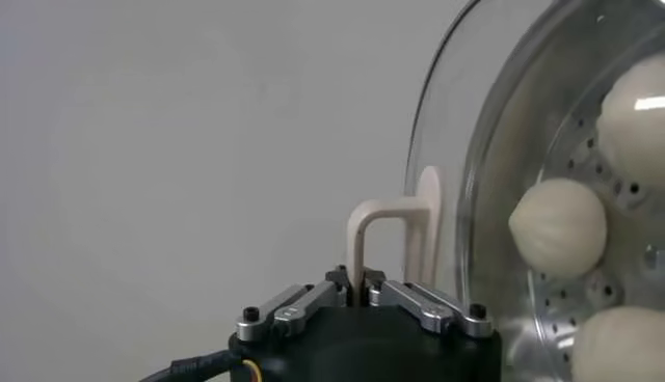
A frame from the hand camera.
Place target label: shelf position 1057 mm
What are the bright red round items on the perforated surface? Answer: The round items on the perforated surface are off-white, not red, and look like buns or dumplings.
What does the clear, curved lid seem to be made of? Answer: Clear glass or plastic
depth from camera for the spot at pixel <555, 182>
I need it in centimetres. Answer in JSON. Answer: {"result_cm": 26.8}
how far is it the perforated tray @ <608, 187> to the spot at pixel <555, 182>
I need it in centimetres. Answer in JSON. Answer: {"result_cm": 3.4}
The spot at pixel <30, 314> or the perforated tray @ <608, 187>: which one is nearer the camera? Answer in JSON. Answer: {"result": "perforated tray @ <608, 187>"}
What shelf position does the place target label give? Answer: The label gives a shelf position of 1057 mm.
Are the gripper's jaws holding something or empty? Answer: The jaws are closed on a pale, bent handle.
